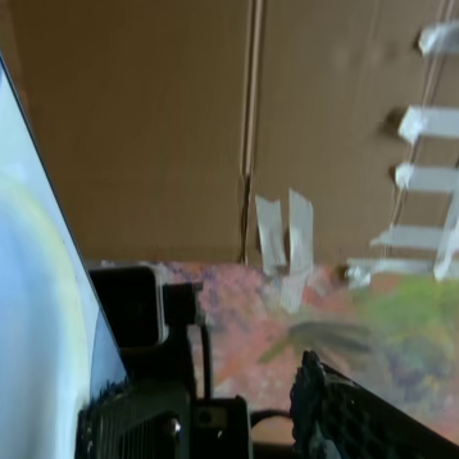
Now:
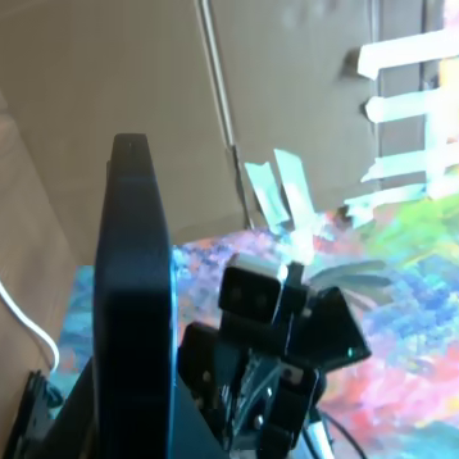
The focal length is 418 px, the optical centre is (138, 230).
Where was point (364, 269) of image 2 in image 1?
[347, 332]
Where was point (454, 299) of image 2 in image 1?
[428, 382]
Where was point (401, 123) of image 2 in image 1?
[427, 196]
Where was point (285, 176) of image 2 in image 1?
[293, 219]
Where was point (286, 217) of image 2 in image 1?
[283, 261]
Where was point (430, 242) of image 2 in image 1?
[420, 322]
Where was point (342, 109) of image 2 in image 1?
[371, 167]
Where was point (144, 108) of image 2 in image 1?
[165, 113]
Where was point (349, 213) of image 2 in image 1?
[347, 273]
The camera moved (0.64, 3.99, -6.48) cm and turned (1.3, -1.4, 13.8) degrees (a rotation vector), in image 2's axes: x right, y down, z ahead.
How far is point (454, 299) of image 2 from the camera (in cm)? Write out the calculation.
In image 1: (428, 382)
Lens distortion: too large to triangulate
Depth by eye: about 114.7 cm
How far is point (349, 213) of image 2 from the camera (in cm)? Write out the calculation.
In image 1: (347, 273)
Lens distortion: small
Corrected for the turn = (347, 273) rotated by (-1.3, 1.4, -13.8) degrees = (366, 230)
Disparity in x = 366 - 349 = 17 px
Pixels from centre = 366 - 138 = 228 px
Depth = (focal length * move right - pixels from centre * move ahead) / disparity = (418 * 0.64 - 228 * (-6.48)) / 17 = (267.52 - (-1477.44)) / 17 = 1744.96 / 17 = 102.6 cm
